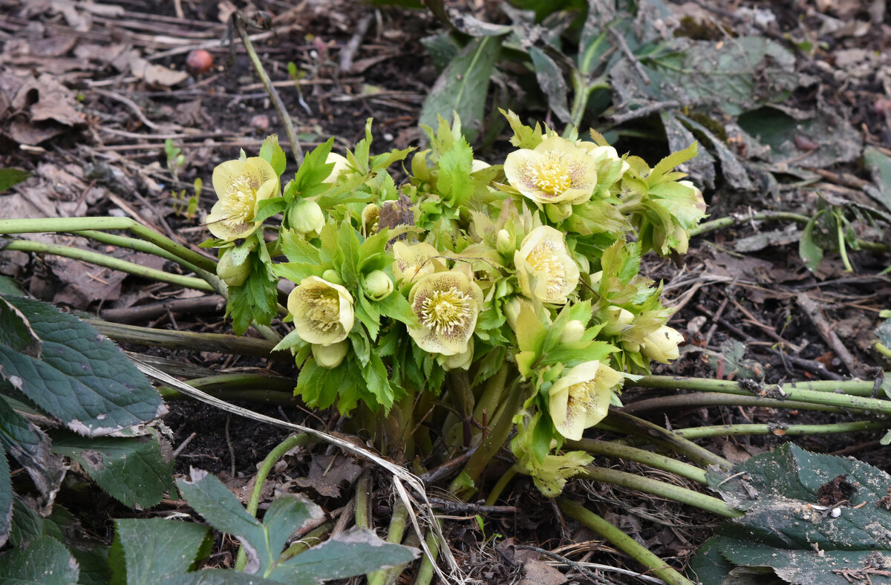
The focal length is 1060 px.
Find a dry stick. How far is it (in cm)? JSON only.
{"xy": [269, 89], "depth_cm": 85.8}
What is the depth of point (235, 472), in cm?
75.8
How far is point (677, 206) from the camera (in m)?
0.690
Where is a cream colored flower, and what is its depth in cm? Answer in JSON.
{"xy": [552, 172], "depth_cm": 64.3}
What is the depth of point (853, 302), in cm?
97.5
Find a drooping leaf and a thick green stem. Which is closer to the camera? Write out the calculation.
Drooping leaf: pixel (121, 465), depth ≈ 65.9 cm
Thick green stem: pixel (719, 401), depth ≈ 77.9 cm
Depths: 65.9 < 77.9
Closer: drooping leaf
